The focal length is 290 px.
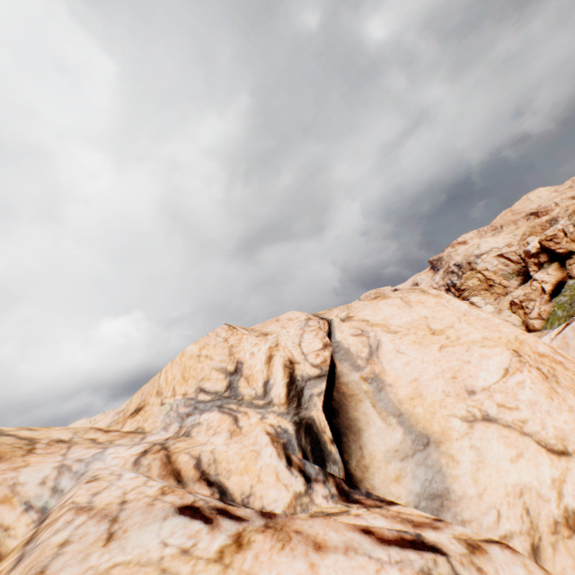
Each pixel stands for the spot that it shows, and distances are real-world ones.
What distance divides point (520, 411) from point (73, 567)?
9.84m

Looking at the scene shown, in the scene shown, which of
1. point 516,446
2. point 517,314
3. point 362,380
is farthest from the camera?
point 517,314

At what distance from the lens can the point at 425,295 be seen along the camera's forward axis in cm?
1371

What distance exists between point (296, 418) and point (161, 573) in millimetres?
4135

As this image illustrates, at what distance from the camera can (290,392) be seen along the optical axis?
7.37 m

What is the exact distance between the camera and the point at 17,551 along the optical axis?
3.41m

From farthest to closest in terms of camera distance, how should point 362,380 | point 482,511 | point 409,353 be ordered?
point 409,353 > point 362,380 > point 482,511

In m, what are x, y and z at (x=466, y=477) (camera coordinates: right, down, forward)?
(4.28, 4.54, 6.87)

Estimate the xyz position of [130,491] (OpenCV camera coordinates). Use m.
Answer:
(-2.22, 2.90, 4.07)

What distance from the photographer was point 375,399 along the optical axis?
8.62m

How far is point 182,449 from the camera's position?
5.50m

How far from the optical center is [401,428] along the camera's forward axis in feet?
25.8

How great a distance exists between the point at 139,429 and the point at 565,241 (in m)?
51.2

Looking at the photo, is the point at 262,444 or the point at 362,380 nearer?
the point at 262,444

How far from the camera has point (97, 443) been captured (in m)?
5.61

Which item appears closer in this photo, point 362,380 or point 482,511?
point 482,511

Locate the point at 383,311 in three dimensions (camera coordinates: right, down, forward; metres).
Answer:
(4.09, 1.02, 12.30)

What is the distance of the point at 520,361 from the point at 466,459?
4174 millimetres

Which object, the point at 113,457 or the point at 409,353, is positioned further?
the point at 409,353

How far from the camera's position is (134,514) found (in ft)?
11.9

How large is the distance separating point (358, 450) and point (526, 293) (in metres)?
45.9

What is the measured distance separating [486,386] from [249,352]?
280 inches

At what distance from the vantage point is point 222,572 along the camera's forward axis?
2.85 metres
